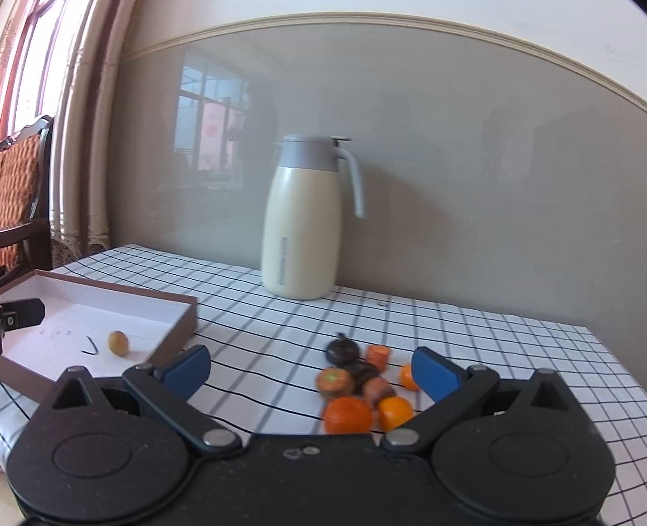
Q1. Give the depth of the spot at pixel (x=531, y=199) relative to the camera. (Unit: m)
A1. 0.508 m

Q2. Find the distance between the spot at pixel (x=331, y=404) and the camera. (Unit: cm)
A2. 25.4 cm

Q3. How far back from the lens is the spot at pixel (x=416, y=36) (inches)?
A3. 19.2 in

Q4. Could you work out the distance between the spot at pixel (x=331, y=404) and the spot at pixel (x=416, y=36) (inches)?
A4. 25.7 in

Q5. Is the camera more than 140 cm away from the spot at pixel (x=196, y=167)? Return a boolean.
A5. False

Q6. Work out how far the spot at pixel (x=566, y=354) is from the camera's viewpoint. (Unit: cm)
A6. 40.4 cm

